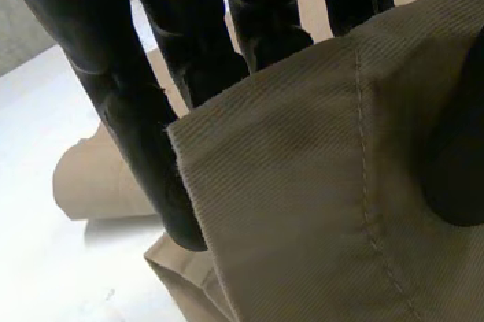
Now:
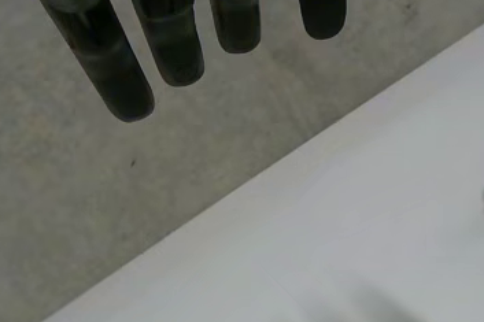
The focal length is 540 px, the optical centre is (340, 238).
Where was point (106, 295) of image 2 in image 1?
[30, 74]
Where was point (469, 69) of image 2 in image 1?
out of view
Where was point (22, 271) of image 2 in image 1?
out of view
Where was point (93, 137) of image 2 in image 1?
out of view
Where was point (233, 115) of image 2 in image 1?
out of view
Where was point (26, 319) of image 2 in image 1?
out of view
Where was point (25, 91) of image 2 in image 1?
out of view
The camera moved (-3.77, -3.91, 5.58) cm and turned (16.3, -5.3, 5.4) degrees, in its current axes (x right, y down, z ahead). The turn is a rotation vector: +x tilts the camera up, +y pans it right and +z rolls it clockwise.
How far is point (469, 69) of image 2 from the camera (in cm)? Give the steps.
In image 1: out of view, so can't triangulate
Depth ~ 65.3 cm
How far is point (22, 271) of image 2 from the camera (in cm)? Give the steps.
In image 1: out of view, so can't triangulate
Depth ~ 65.1 cm
